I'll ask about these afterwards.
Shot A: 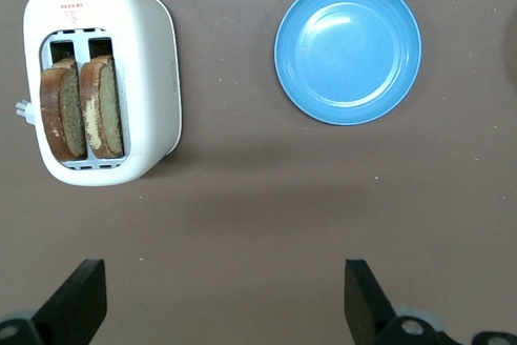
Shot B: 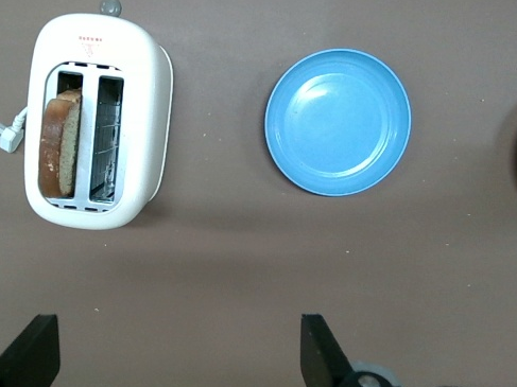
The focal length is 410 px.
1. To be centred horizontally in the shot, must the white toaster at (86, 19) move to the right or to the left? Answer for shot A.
Right
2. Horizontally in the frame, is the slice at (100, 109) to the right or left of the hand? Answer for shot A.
Left
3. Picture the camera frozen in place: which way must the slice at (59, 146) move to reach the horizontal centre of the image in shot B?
Right
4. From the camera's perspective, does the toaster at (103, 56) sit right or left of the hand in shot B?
Left
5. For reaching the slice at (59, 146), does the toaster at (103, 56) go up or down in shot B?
Down
